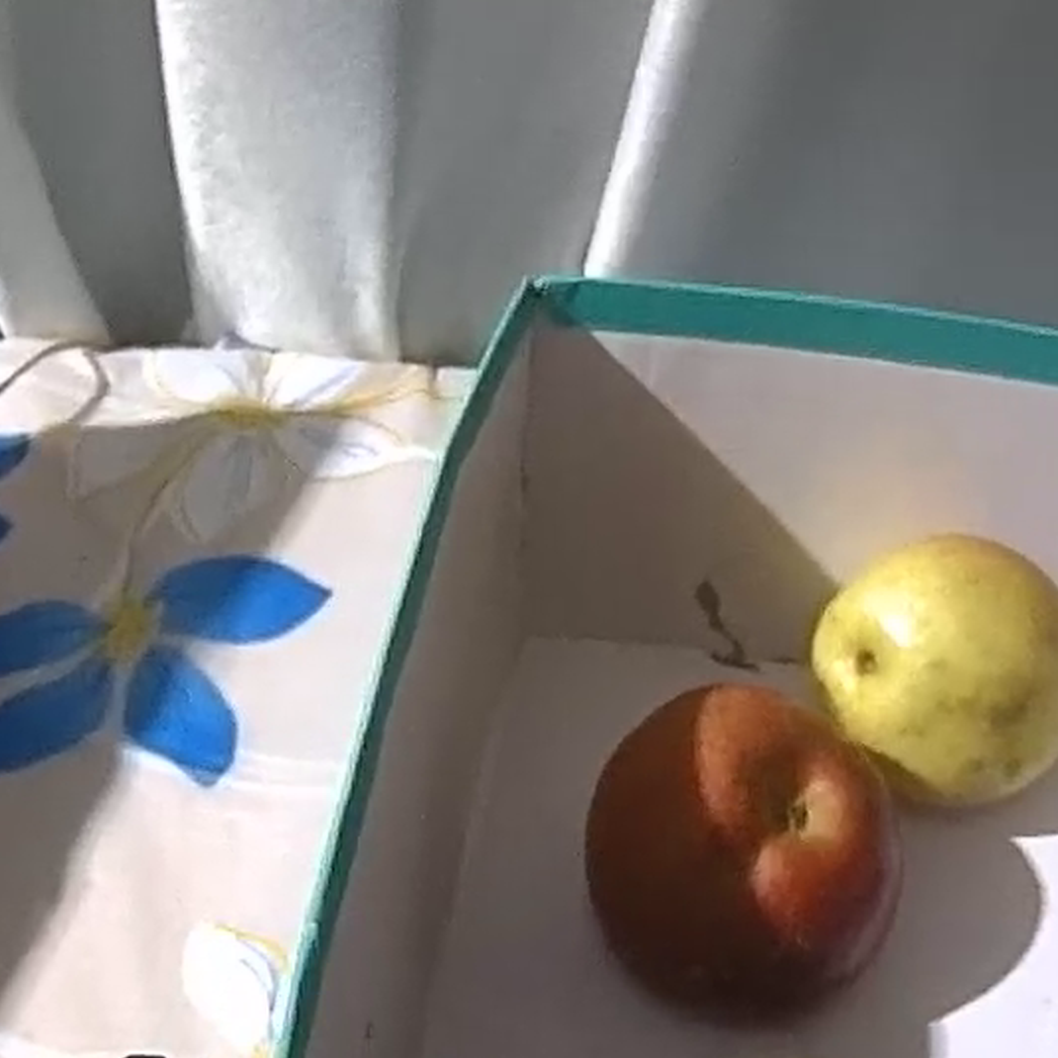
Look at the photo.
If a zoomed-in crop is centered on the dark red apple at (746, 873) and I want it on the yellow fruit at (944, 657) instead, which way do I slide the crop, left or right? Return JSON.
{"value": "right"}
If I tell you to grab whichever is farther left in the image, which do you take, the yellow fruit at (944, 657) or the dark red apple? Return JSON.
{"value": "the dark red apple"}
